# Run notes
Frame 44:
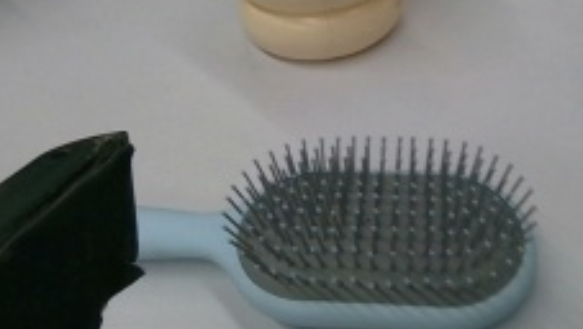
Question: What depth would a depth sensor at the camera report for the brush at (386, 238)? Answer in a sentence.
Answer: The distance from the camera to the brush at (386, 238) is 20.6 centimeters.

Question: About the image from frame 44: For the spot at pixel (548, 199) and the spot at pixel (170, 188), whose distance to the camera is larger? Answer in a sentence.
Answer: Between the spot at pixel (548, 199) and the spot at pixel (170, 188), the greater distance from the camera belongs to the spot at pixel (170, 188).

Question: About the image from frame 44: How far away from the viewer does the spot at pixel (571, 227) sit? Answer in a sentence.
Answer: From where the picture was taken, the spot at pixel (571, 227) is about 22.1 centimeters away.

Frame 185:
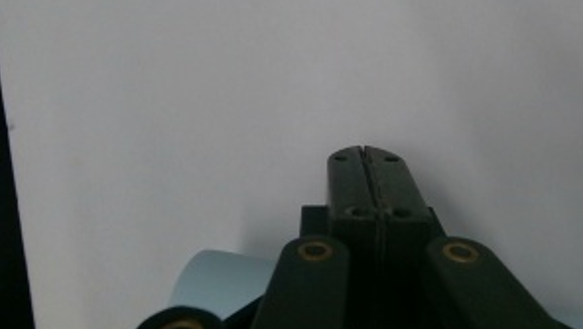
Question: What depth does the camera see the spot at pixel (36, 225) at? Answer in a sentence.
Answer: The depth at the spot at pixel (36, 225) is 14.1 centimeters.

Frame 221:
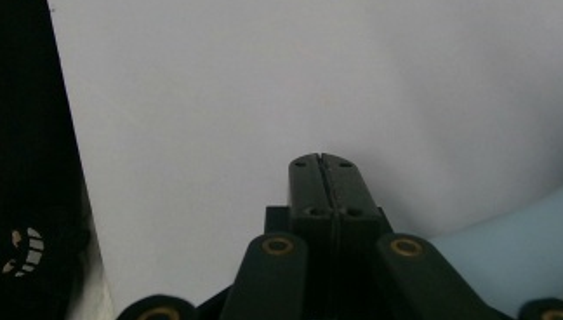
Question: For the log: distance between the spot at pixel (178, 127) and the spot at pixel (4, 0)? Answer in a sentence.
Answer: The vector from the spot at pixel (178, 127) to the spot at pixel (4, 0) has a length of 14.7 centimeters.

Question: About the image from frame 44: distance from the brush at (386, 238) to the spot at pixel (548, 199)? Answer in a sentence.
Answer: The real-world distance between the brush at (386, 238) and the spot at pixel (548, 199) is approximately 8.1 centimeters.

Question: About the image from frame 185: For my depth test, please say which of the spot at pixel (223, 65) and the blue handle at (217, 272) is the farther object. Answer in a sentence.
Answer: Of the two, the spot at pixel (223, 65) and the blue handle at (217, 272), the farther is the spot at pixel (223, 65).

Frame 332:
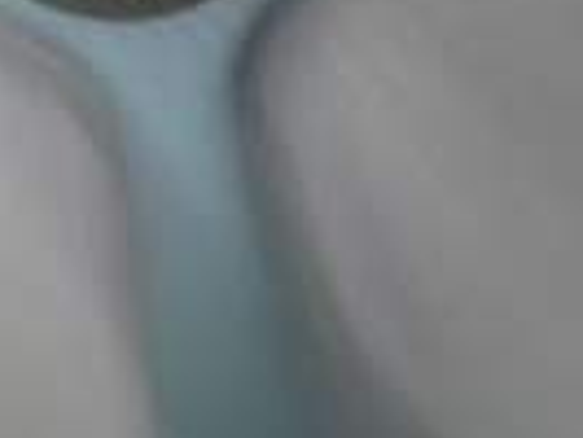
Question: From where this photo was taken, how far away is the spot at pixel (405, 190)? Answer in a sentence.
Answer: Looking through the camera, the spot at pixel (405, 190) is about 17.7 centimeters away.

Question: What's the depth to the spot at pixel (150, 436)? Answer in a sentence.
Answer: Measured from the camera, the spot at pixel (150, 436) is 17.1 centimeters away.

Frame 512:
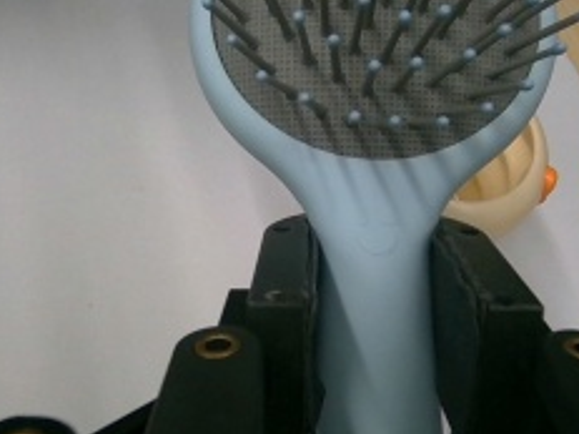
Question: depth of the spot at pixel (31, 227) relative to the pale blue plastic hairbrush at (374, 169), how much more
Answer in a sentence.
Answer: The additional distance from the camera to the spot at pixel (31, 227), beyond the pale blue plastic hairbrush at (374, 169), is 22.7 centimeters.

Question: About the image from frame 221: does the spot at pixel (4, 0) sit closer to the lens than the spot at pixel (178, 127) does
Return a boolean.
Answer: false

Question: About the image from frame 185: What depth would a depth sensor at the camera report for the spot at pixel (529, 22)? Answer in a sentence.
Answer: Looking through the camera, the spot at pixel (529, 22) is about 11.2 centimeters away.

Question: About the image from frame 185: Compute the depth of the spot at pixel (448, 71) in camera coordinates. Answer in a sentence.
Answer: As far as I can tell, the spot at pixel (448, 71) is 11.5 centimeters from the camera.

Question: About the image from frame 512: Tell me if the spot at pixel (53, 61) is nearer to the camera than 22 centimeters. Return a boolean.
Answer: false

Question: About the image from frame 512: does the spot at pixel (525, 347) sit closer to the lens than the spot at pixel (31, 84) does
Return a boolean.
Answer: true

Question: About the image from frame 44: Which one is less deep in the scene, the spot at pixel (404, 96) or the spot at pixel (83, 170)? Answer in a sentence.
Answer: When the spot at pixel (404, 96) and the spot at pixel (83, 170) are compared by distance to the camera, the closer is the spot at pixel (83, 170).

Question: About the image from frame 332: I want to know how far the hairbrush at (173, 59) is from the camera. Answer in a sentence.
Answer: The camera is separated from the hairbrush at (173, 59) by 16.9 centimeters.

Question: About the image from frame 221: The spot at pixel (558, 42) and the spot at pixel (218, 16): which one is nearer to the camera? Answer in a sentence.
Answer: Between the spot at pixel (558, 42) and the spot at pixel (218, 16), the one more in the foreground is the spot at pixel (558, 42).

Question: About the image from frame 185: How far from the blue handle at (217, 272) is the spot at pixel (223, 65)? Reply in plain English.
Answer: Straight-line distance, the spot at pixel (223, 65) to the blue handle at (217, 272): 7.0 centimeters.

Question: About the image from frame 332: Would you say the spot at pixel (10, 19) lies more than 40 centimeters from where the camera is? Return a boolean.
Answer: false

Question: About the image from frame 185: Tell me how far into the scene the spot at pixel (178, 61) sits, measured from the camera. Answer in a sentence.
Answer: The spot at pixel (178, 61) appears at a camera distance of 14.1 centimeters.

